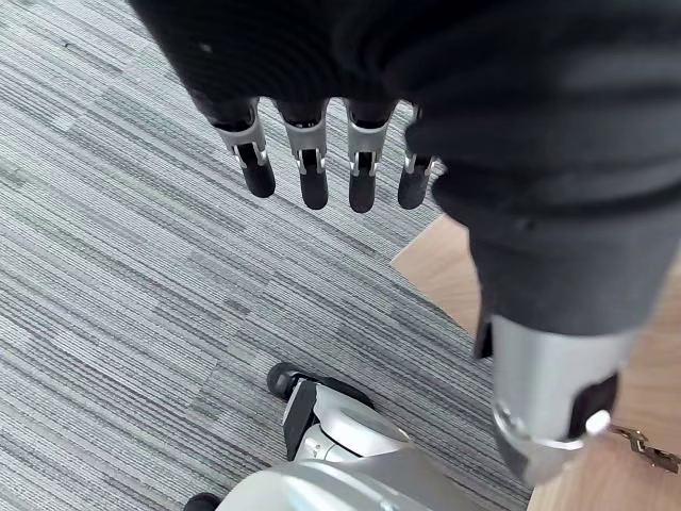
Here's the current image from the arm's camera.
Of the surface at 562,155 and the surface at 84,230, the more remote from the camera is the surface at 84,230.
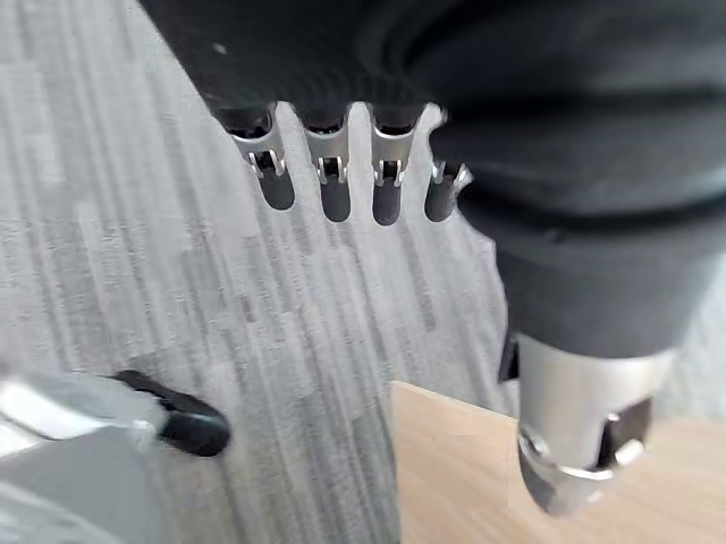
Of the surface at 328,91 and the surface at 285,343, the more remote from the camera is the surface at 285,343.
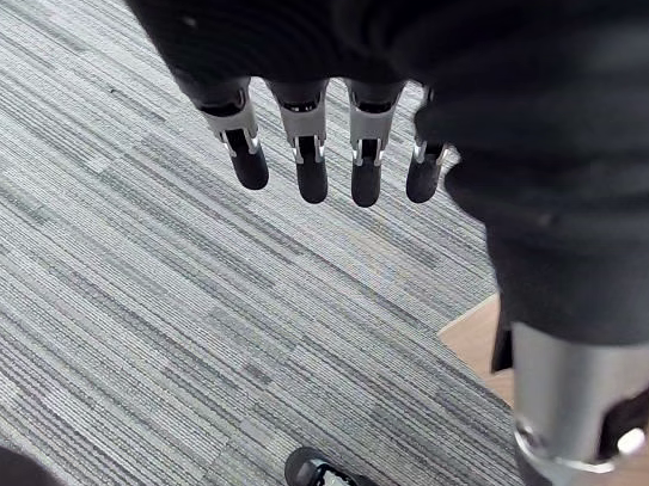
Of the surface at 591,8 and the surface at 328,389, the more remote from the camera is the surface at 328,389.
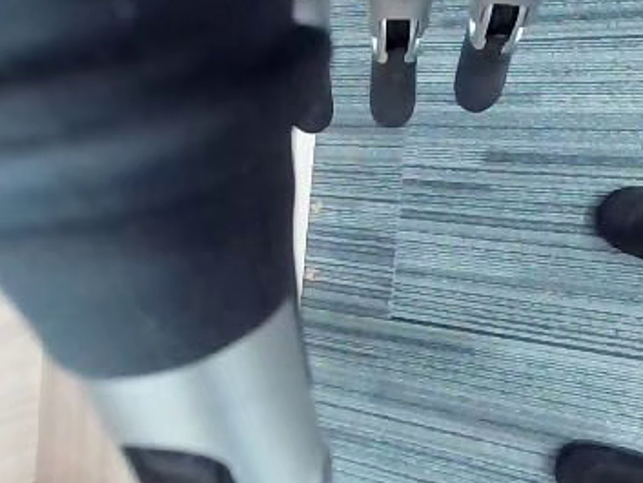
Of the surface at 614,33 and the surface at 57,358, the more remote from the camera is the surface at 614,33.
